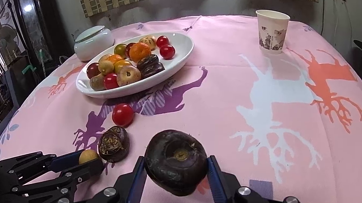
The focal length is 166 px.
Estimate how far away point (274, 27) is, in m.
0.23
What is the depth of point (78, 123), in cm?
24.4
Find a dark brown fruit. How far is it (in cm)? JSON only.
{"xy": [176, 162], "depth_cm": 10.6}
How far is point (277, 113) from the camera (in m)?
0.18
